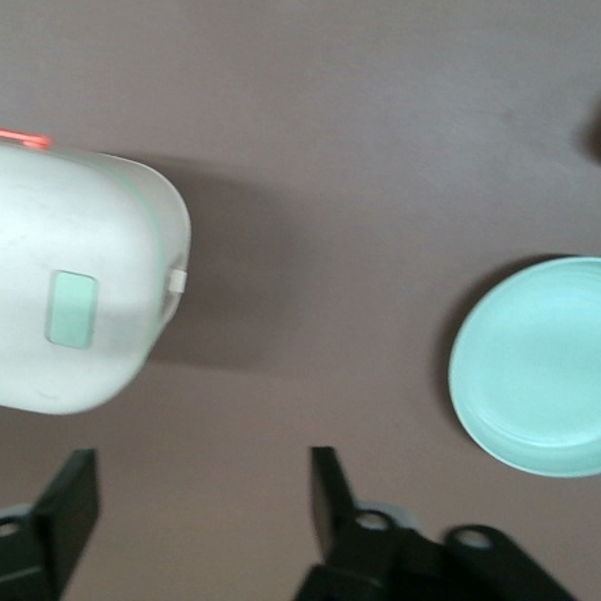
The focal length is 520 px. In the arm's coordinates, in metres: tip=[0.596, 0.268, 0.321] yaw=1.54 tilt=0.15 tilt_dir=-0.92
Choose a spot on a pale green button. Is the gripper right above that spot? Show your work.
Pale green button: pixel (69, 303)
Going straight down, the gripper lands at: (273, 256)
Error right in the image ≈ -0.105 m
Error up in the image ≈ 0.007 m (as if seen from straight overhead; perspective puts the point's pixel below the landing spot)
Image right, in the arm's axes = (cos(yaw), sin(yaw)) = (cos(1.54), sin(1.54)) = (0.031, 1.000)
Image up, in the arm's axes = (-sin(yaw), cos(yaw)) = (-1.000, 0.031)
Move = error right · image right + error up · image up = -0.105 · (0.031, 1.000) + 0.007 · (-1.000, 0.031) = (-0.010, -0.105) m
New position = tip + move = (0.596, 0.268) + (-0.010, -0.105) = (0.586, 0.163) m
Distance to move = √((-0.010)² + (-0.105)²) = 0.105 m
Lined up (within 0.02 m)? 0.105 ≥ 0.02, so no
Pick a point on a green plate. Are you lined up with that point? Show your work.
Green plate: pixel (558, 364)
Going straight down, the gripper lands at: (273, 256)
Error right in the image ≈ 0.249 m
Error up in the image ≈ -0.093 m
Image right, in the arm's axes = (cos(yaw), sin(yaw)) = (cos(1.54), sin(1.54)) = (0.031, 1.000)
Image up, in the arm's axes = (-sin(yaw), cos(yaw)) = (-1.000, 0.031)
Move = error right · image right + error up · image up = 0.249 · (0.031, 1.000) + (-0.093) · (-1.000, 0.031) = (0.101, 0.246) m
New position = tip + move = (0.596, 0.268) + (0.101, 0.246) = (0.697, 0.514) m
Distance to move = √(0.101² + 0.246²) = 0.266 m
Lined up (within 0.02 m)? 0.266 ≥ 0.02, so no
